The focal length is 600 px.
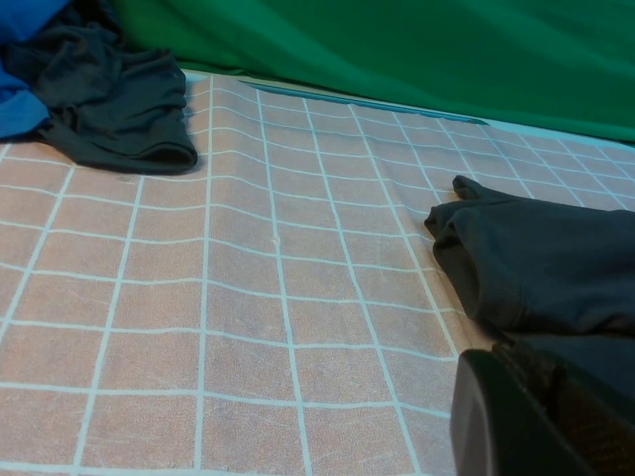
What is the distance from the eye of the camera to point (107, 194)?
38.7cm

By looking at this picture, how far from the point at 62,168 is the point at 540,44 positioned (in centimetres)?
49.2

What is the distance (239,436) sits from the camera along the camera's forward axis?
261 mm

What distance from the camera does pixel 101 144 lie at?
41.7 centimetres

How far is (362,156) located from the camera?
0.52 meters

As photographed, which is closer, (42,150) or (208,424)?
(208,424)

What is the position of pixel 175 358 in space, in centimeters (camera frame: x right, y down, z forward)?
(-7.0, 5.9, 28.9)

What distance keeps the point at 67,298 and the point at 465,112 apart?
49.6 centimetres

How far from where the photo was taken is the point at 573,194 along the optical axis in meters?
0.56

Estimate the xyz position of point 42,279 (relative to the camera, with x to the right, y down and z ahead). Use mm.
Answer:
(-147, 22, 312)

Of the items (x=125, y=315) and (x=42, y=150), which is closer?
(x=125, y=315)

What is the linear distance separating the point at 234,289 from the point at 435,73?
0.40 m

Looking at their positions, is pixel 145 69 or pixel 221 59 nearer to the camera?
pixel 145 69

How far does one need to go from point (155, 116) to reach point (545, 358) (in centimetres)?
40.8

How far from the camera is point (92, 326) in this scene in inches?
11.54

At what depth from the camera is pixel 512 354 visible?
11.3 centimetres

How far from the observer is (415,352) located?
0.33m
